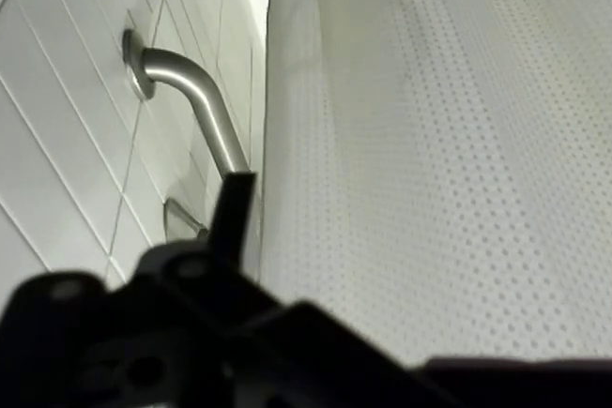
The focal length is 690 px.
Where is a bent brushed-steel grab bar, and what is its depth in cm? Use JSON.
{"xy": [155, 65], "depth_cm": 77.2}
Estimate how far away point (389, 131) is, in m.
0.488
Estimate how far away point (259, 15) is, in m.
1.776
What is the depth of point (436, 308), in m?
0.382
